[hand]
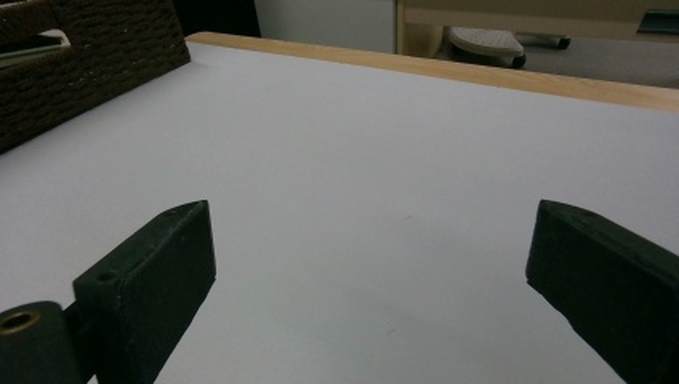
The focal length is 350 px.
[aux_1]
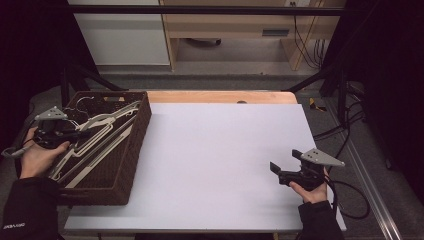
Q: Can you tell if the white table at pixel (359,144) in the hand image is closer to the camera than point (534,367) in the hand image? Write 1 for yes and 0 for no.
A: 0
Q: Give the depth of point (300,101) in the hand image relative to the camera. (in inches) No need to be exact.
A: About 16 inches
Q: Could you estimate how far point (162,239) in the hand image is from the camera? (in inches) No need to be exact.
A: About 3 inches
